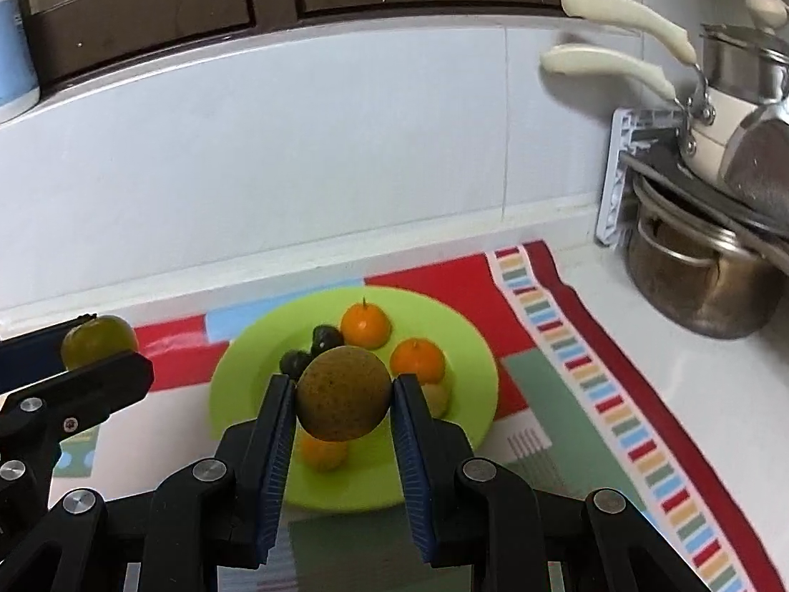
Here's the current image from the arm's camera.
[request] Sweeping the green tomato near column 104, row 336 closer to the speckled yellow fruit near column 345, row 384: fingers go on which side of the green tomato near column 104, row 336, right or left, in the camera view?
[reply] Left
[request] Should the camera pan right to bring the green tomato near column 104, row 336 to the centre of the shot?
[reply] No
